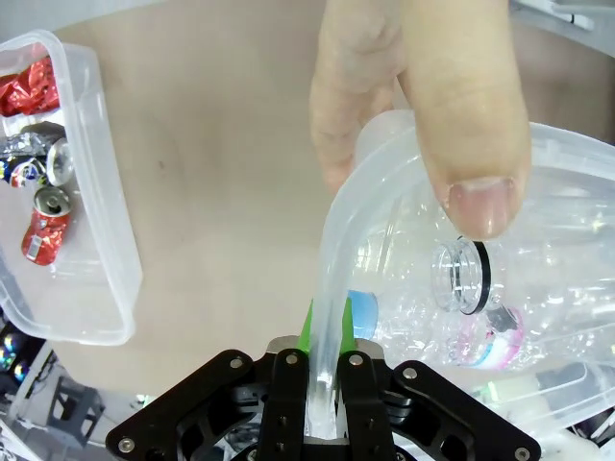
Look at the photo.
> How far does pixel 8,213 lie from the point of view of this shot in centimetres? A rough figure will do.
36
> Guess how far pixel 597,130 is from the lens. Use centimetres. A rough figure will do.
32
> need distance pixel 8,213 to pixel 283,153
Use centimetres. A rough figure will do.
40
> Give the depth of pixel 283,153 relative to the camera. Use centimetres. A rough figure will do.
34
> What depth would a depth sensor at the camera report for pixel 159,138 in centimetres? A rough figure will do.
33
> Estimate how far from the lens pixel 131,24 is. Use centimetres. A rough figure will do.
27
